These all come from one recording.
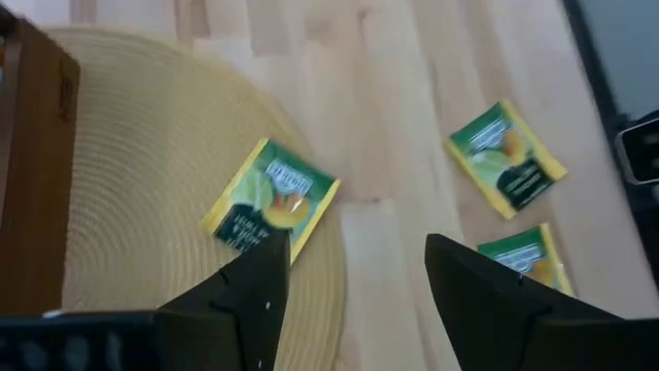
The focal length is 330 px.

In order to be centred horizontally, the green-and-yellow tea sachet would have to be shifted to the left.
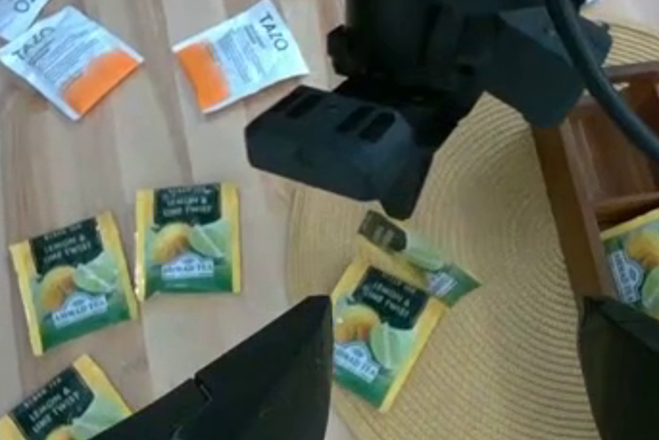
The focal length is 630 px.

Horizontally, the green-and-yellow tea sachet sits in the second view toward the left.
